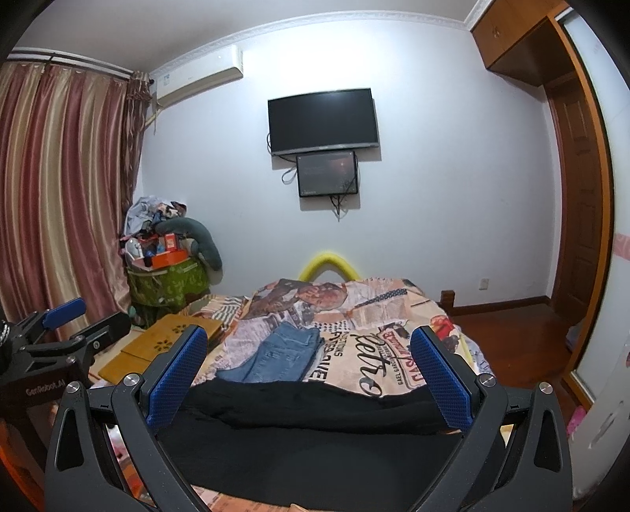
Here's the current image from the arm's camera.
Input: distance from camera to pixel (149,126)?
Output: 1.69 m.
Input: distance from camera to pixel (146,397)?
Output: 0.06 m.
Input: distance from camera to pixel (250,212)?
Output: 1.74 m.
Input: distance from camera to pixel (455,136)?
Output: 1.33 m.
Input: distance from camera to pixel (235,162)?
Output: 1.66 m.
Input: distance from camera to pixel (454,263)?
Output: 1.57 m.
